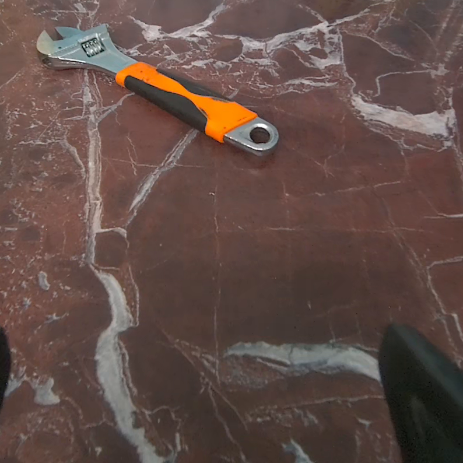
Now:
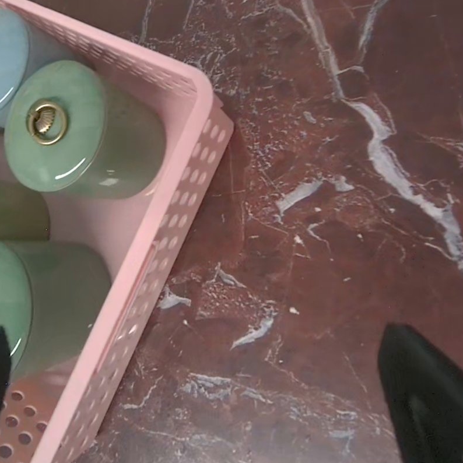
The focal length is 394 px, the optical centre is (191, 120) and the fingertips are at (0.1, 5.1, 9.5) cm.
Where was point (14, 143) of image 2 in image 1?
out of view
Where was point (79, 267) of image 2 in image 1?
out of view
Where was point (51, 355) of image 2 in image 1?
out of view
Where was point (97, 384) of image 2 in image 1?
out of view
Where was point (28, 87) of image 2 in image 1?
out of view
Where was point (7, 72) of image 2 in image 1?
out of view
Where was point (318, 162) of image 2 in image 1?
[27, 349]
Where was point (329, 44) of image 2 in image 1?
[100, 195]
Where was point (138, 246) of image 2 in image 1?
out of view
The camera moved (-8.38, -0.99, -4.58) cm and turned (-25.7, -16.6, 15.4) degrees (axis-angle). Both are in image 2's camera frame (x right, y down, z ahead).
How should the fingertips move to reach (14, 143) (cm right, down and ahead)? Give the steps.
Same point in image 1: out of view, so can't triangulate
Estimated depth: about 25.6 cm
Right of the camera = (x - centre x) * depth / focal length = (14 - 191) * 25.6 / 394 = -11.5 cm
Down from the camera = (y - centre y) * depth / focal length = (143 - 120) * 25.6 / 394 = 1.5 cm
From the fingertips = (right, down, depth) - fingertips = (-11.5, 1.5, 25.6) - (0.1, 5.1, 9.5) = (-11.6, -3.6, 16.1) cm
Between the fingers? no
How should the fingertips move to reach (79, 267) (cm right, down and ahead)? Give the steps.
Same point in image 1: out of view, so can't triangulate
Estimated depth: about 27.9 cm
Right of the camera: about -7.9 cm
Down from the camera: about 9.7 cm
From the fingertips = (right, down, depth) - fingertips = (-7.9, 9.7, 27.9) - (0.1, 5.1, 9.5) = (-8.0, 4.6, 18.4) cm
Between the fingers? no
